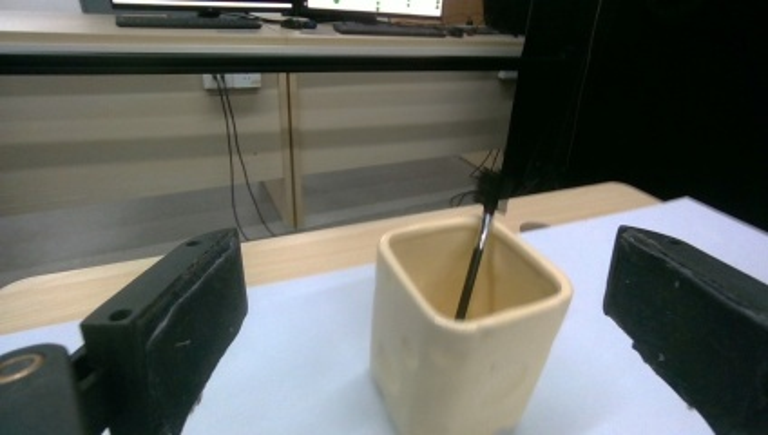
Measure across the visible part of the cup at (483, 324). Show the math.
Real size ≈ 10.2 cm
Opposite edges: (372, 324), (560, 324)
Size in the image = 560 - 372 = 188 px
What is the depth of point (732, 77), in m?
0.91
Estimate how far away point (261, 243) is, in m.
0.42
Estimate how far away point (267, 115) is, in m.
1.33
